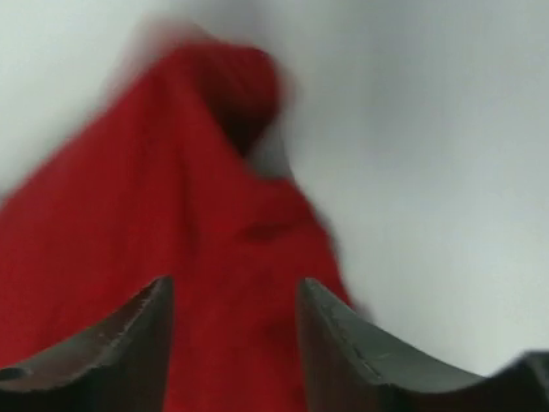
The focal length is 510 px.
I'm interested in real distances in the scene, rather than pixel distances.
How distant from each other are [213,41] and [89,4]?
74 mm

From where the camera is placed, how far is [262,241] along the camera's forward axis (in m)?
0.224

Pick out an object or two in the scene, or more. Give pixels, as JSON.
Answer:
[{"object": "shirt", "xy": [193, 266]}]

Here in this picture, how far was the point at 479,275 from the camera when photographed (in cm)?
21.5

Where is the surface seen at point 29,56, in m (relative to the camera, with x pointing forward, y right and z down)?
(0.274, -0.141, -0.085)

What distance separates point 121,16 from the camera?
0.789ft

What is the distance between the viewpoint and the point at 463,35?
0.186 m

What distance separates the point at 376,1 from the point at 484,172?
0.257ft

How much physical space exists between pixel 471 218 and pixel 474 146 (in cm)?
3.0

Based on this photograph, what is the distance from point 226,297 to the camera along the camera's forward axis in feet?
0.753

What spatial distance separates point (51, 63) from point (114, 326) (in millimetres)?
222

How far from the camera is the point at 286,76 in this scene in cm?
21.9

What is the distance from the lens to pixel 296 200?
22.7 cm

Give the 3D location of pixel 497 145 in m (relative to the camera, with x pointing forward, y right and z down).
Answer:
(0.195, 0.084, -0.023)

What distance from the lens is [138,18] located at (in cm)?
23.7
